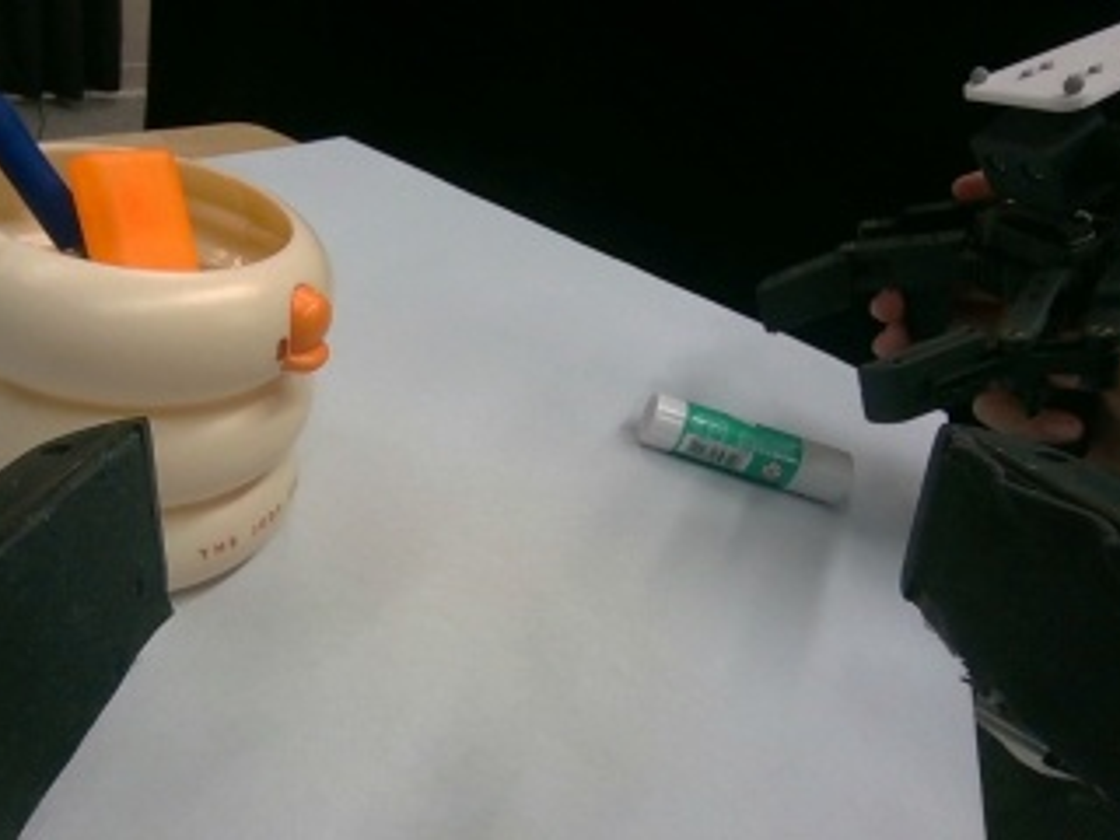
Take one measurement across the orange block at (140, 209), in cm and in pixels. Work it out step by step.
Real span ≈ 2.6 cm
Opposite edges: (82, 224), (184, 199)
Span in pixels = √((184 - 82)² + (224 - 199)²) = 105 px
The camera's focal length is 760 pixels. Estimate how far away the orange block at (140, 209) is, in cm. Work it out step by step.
Depth = focal length × real span / span in pixels = 760 × 2.6 / 105 = 18.8 cm
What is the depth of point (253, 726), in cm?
19.3
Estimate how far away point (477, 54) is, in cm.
96.1
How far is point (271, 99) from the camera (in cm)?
125.8
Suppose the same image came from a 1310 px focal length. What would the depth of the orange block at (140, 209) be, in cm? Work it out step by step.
Depth = focal length × real span / span in pixels = 1310 × 2.6 / 105 = 32.4 cm
